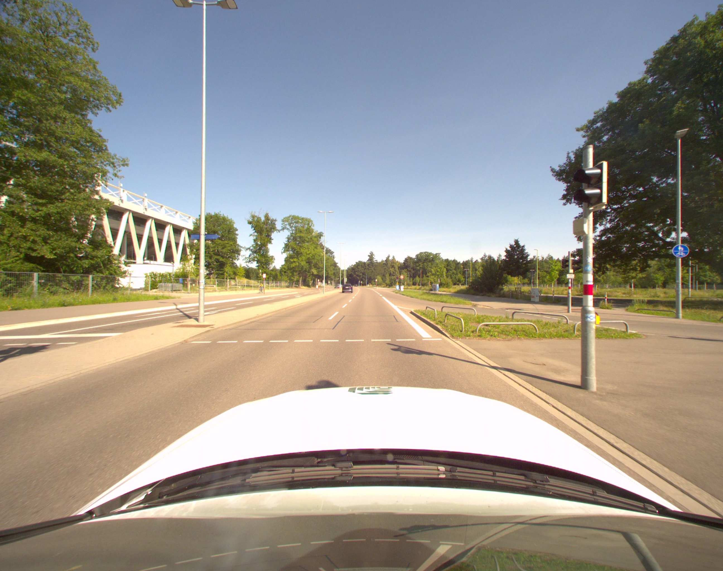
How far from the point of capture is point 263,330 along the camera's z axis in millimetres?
9113

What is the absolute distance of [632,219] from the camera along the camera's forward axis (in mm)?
19115

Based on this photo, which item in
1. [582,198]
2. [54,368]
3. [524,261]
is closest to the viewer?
[582,198]

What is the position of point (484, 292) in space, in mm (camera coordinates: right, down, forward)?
(14097, 1057, 32344)

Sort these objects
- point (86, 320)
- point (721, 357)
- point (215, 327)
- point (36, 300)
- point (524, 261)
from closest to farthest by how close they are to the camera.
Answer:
point (721, 357)
point (215, 327)
point (86, 320)
point (36, 300)
point (524, 261)

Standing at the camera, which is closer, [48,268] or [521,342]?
[521,342]

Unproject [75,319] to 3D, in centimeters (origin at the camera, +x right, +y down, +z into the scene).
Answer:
(-1364, 167, 1266)

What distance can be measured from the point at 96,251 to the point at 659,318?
3850cm

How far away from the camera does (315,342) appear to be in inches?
281

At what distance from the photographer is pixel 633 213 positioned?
2015 centimetres

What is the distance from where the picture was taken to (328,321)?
11.2 metres

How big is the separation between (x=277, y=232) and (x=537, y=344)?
3036 inches

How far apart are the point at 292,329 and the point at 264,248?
7424cm

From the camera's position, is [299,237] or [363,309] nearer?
[363,309]

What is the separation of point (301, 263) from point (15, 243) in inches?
2272

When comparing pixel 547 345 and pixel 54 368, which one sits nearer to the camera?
pixel 54 368

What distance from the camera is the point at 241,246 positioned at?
71.3 meters

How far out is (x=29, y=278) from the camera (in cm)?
1895

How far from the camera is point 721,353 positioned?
5814mm

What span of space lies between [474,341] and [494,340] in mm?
649

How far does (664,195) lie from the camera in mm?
16966

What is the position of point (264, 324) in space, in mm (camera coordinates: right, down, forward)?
(-3998, 1565, 10534)

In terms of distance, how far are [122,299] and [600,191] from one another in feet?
93.1
